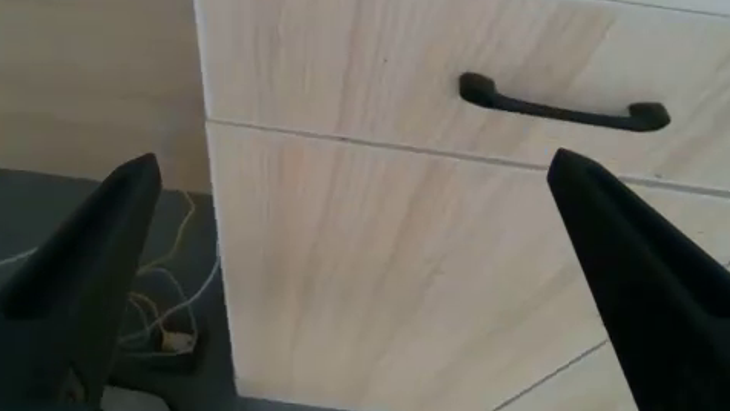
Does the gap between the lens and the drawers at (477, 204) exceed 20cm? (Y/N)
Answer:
Y
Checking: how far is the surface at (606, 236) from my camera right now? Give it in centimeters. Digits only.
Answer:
10.3
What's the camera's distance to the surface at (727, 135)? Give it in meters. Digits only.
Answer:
0.378
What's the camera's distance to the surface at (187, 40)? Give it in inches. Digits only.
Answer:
33.9
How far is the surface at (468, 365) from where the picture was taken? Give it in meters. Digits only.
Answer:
0.797
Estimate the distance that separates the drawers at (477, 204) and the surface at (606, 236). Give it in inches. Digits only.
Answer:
14.3
